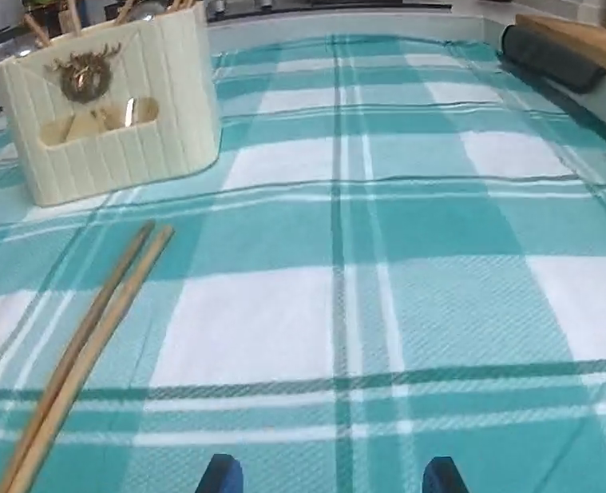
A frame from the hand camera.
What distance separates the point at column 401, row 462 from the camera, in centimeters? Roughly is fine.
15
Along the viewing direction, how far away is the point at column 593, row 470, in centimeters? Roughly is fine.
13
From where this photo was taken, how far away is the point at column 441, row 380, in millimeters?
172
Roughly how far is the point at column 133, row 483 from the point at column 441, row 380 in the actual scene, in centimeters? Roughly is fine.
12
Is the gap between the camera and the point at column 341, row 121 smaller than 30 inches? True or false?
true
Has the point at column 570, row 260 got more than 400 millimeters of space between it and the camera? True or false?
false
